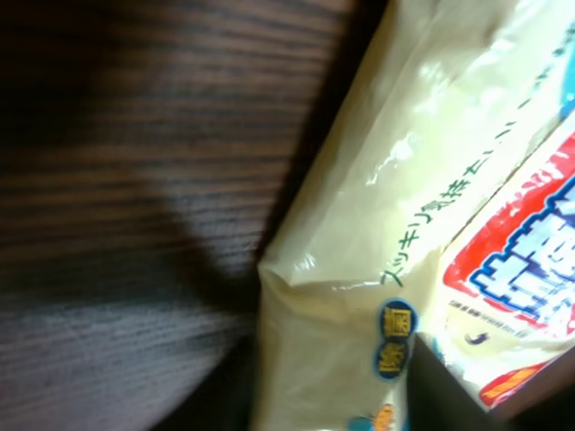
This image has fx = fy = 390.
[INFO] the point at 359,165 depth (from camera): 7.8 cm
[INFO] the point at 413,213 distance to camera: 8.6 cm
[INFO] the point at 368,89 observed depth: 7.3 cm
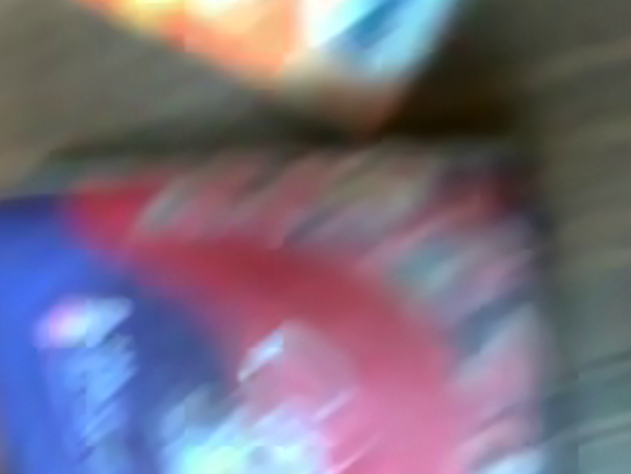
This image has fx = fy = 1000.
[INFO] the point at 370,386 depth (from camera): 18.9 cm
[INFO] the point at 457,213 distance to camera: 18.3 cm
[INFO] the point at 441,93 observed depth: 22.9 cm
